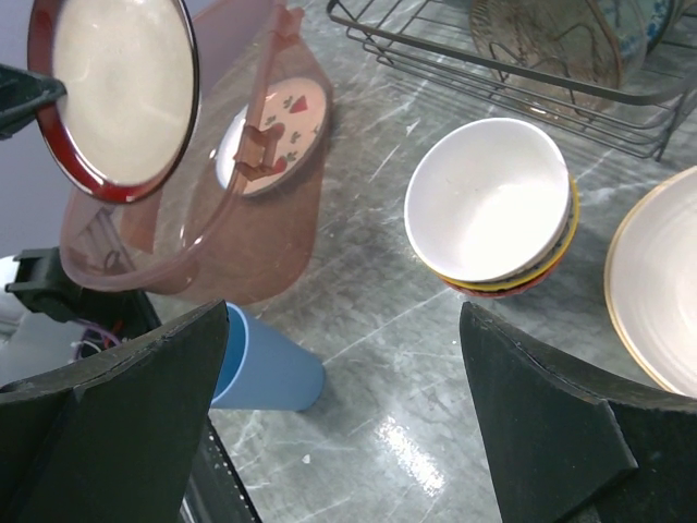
What distance separates the surface at (448, 185) from the camera (cm)?
roughly 33.2 centimeters
What's the range from the camera to the surface at (676, 192) (cm)?
roughly 31.6 centimeters
Is the surface at (414, 385) in front of the surface at (307, 116), as seen from the camera?
yep
